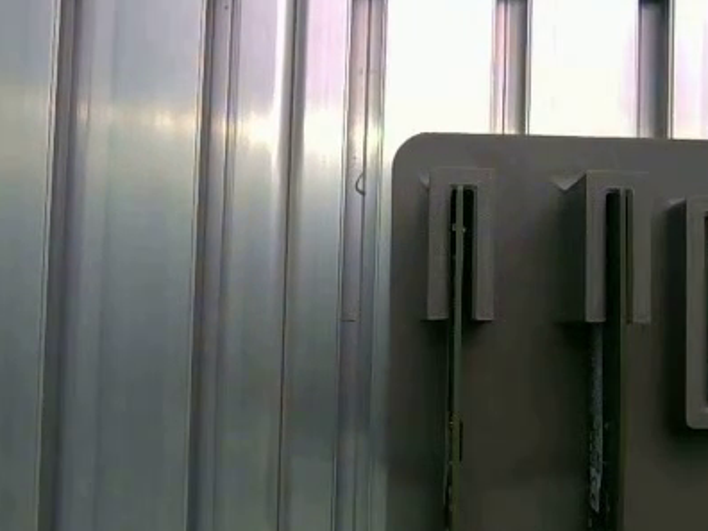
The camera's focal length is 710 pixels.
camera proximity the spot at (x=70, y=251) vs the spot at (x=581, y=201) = The spot at (x=581, y=201)
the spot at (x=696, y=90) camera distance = 0.190 m
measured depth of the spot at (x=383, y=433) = 0.184 m
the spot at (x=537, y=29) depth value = 0.194 m
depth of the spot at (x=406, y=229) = 0.186 m
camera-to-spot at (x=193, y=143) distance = 0.196 m
